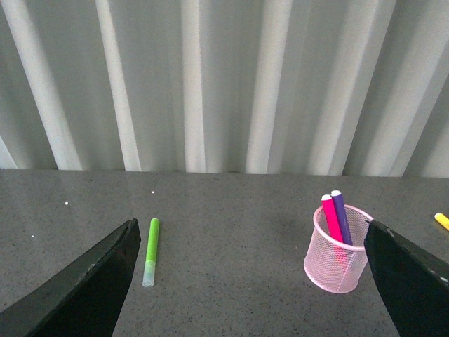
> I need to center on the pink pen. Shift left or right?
right
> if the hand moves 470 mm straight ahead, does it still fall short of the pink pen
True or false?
false
